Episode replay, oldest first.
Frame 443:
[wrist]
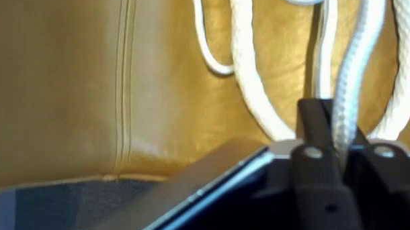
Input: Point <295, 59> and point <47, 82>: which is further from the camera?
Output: Point <295, 59>
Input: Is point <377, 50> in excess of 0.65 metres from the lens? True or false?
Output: False
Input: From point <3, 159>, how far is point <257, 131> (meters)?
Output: Approximately 0.195 metres
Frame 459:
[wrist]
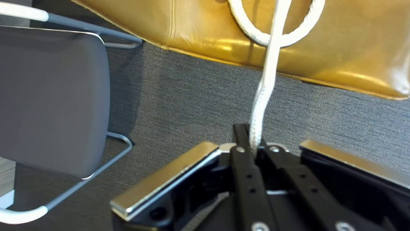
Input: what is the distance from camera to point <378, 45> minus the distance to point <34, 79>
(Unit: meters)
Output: Approximately -0.381 metres
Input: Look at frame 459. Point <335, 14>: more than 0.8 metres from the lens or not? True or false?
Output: False
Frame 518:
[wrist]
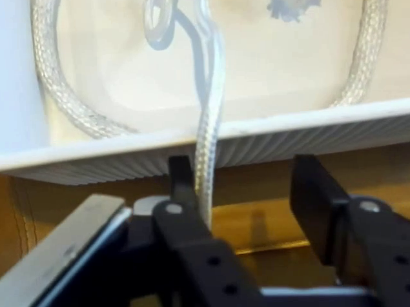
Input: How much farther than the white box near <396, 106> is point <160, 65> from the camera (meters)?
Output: Approximately 0.162 metres
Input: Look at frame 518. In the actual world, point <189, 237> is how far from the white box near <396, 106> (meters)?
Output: Approximately 0.094 metres
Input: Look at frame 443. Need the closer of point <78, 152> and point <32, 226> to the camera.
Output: Point <78, 152>
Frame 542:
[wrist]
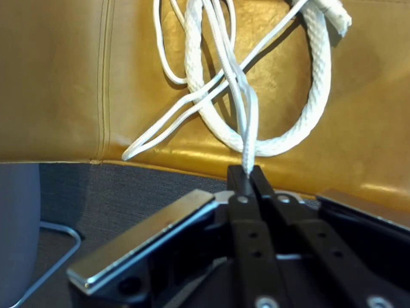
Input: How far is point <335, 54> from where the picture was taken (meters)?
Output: Approximately 0.338 metres
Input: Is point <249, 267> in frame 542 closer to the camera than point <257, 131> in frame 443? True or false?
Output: True
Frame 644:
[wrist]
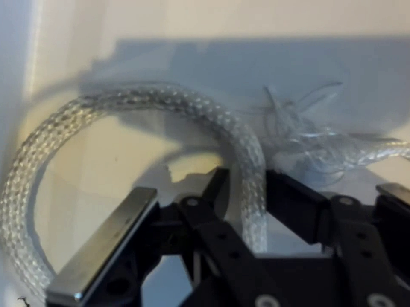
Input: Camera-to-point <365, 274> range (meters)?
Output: Approximately 0.079 metres
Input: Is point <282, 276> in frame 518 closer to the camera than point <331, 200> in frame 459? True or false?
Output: False
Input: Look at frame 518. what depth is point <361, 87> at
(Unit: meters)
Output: Approximately 0.329 metres
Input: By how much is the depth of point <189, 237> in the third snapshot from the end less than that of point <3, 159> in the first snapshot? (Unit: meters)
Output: 0.194 metres
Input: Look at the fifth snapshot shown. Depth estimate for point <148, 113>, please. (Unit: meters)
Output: Approximately 0.162 metres
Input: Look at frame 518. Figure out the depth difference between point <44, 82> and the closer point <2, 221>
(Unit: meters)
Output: Approximately 0.043 metres
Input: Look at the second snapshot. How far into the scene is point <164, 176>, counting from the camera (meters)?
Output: Approximately 0.103 metres
